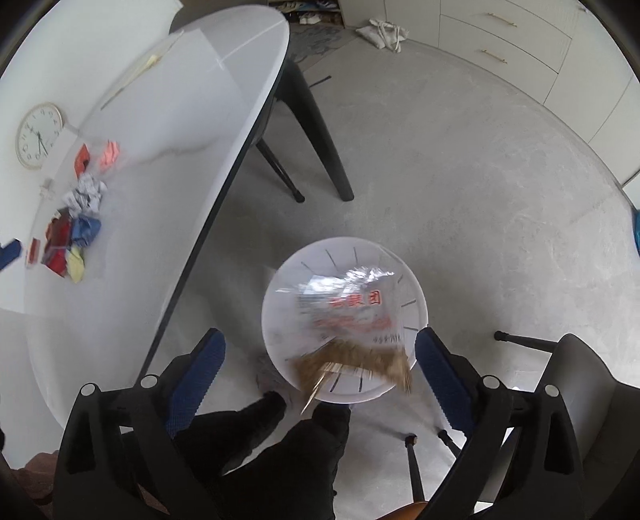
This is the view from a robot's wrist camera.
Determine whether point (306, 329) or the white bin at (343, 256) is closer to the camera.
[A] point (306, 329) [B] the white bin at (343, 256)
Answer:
B
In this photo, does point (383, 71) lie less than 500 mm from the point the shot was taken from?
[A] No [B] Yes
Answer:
A
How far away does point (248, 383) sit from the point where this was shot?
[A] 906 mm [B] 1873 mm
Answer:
A
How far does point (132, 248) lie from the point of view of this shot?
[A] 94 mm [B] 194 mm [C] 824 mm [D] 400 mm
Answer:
B
